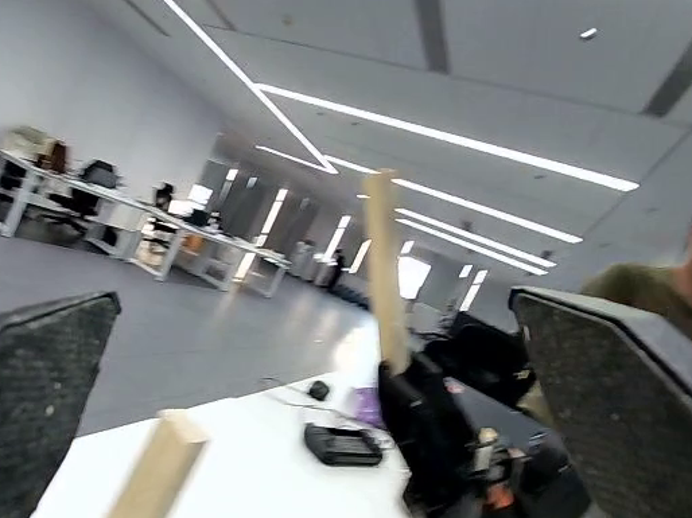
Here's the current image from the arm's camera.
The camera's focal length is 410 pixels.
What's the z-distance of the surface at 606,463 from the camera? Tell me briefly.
Maybe 0.064 metres.
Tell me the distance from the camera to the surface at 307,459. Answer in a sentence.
It's 0.703 metres away.
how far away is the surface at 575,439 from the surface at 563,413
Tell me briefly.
Somewhere around 0.005 metres.
